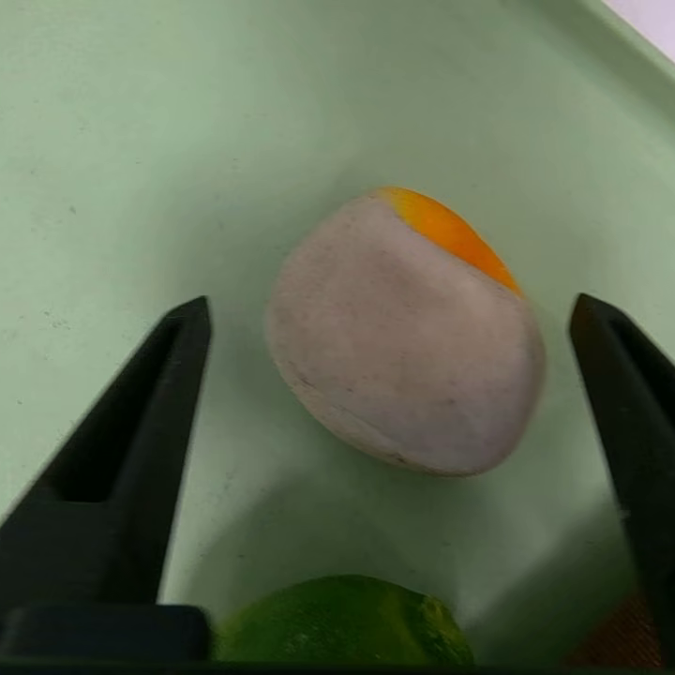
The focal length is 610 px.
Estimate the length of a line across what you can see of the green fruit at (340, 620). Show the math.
True size ≈ 4.9 cm
Edge pixels: (227, 620), (455, 620)
Size in pixels = 455 - 227 = 228 px
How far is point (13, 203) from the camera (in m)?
0.16
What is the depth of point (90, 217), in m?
0.16
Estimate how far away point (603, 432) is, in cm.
10.3
